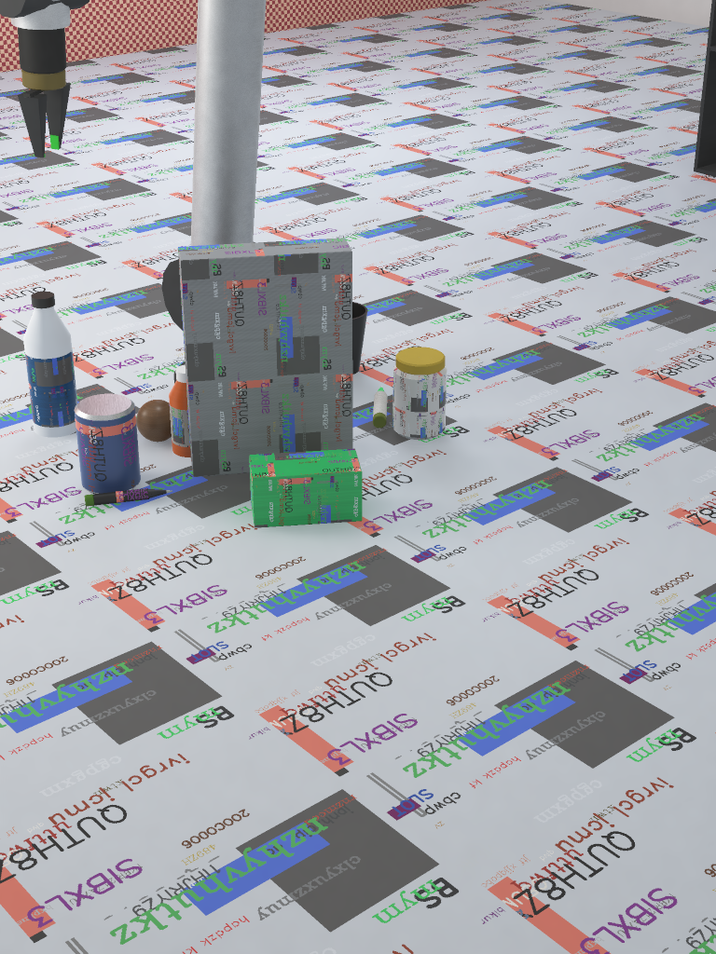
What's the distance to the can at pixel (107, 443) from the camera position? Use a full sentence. The camera sees the can at pixel (107, 443) at a depth of 1.74 m.
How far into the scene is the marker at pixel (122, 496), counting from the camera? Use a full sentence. The marker at pixel (122, 496) appears at a camera distance of 1.76 m.
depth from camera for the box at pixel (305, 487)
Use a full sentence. The image puts the box at pixel (305, 487) at a depth of 1.69 m.
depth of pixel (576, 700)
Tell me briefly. The range from the camera to pixel (576, 700) is 1.40 m.
